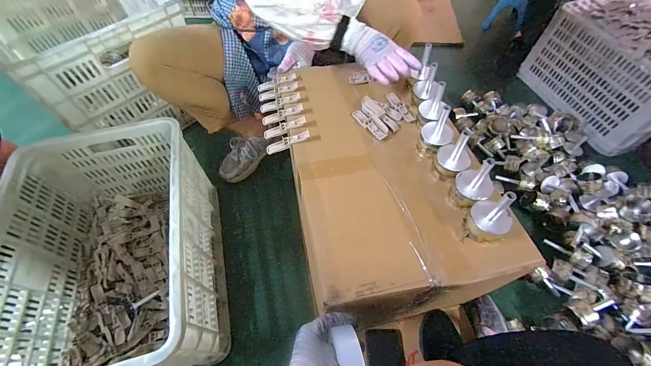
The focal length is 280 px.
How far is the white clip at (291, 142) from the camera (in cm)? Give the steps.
Edges: (266, 151), (310, 133)
True size ≈ 10.0 cm
Apparent size = √((310 − 266)² + (151 − 133)²) = 48 px
Distance = focal length × true size ÷ apparent size = 280 × 10.0 ÷ 48 = 58.3 cm
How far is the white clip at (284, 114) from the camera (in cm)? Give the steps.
Edges: (262, 123), (303, 105)
True size ≈ 10.1 cm
Apparent size = √((303 − 262)² + (123 − 105)²) = 45 px
Distance = focal length × true size ÷ apparent size = 280 × 10.1 ÷ 45 = 62.8 cm
